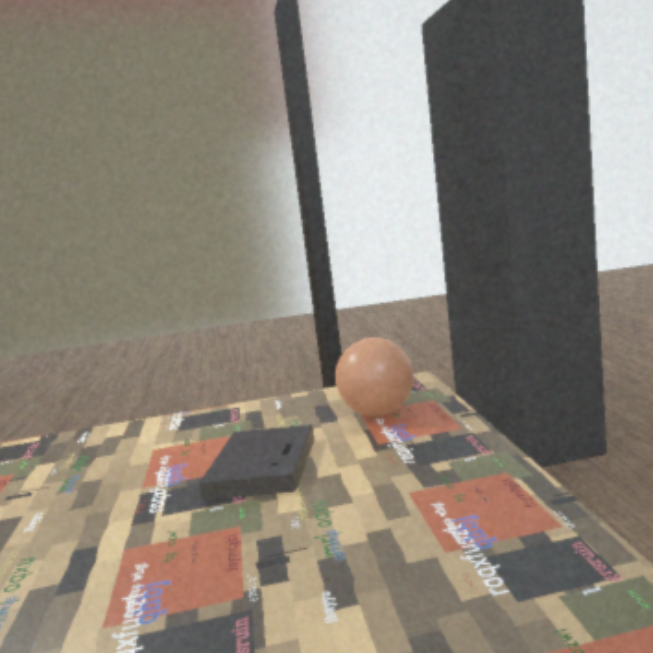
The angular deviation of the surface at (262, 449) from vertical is 90 degrees.
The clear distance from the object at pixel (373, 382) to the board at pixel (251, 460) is 39 mm.
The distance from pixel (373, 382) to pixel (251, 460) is 120 mm.
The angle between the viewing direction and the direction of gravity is 79 degrees.
